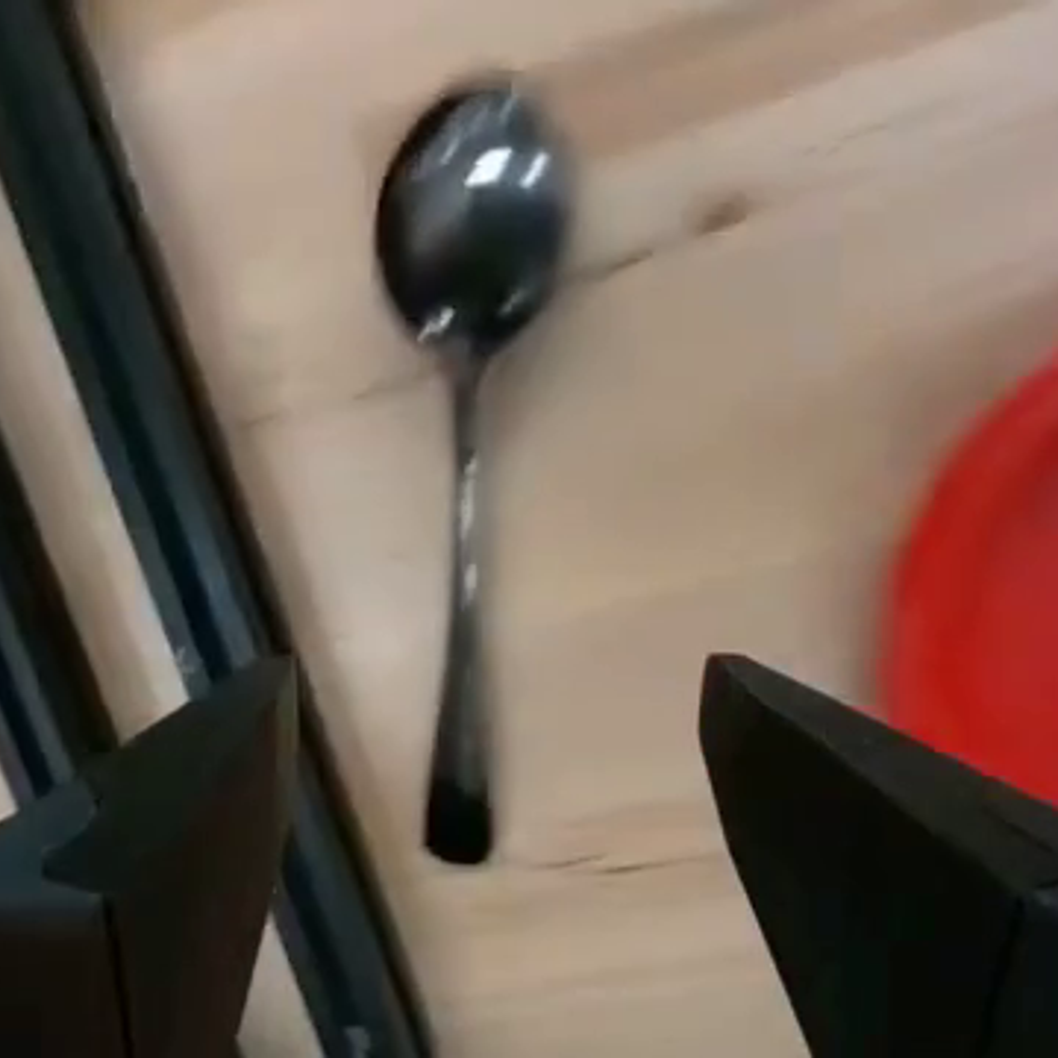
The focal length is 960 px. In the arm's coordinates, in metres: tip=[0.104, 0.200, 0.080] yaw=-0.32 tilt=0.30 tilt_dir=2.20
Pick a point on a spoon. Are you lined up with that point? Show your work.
Spoon: at (480, 180)
Where the gripper would land: (580, 554)
Error right in the picture ≈ -0.019 m
Error up in the picture ≈ 0.073 m
Picture right, in the arm's axes = (cos(yaw), sin(yaw)) = (cos(-0.32), sin(-0.32)) = (0.949, -0.315)
Picture up, in the arm's axes = (-sin(yaw), cos(yaw)) = (0.315, 0.949)
Move = error right × picture right + error up × picture up = -0.019 × (0.949, -0.315) + 0.073 × (0.315, 0.949) = (0.005, 0.075) m
Target = tip + move = (0.104, 0.200) + (0.005, 0.075) = (0.109, 0.275) m
Length of the move = √(0.005² + 0.075²) = 0.075 m
Lined up (within 0.02 m)? 0.075 ≥ 0.02, so no
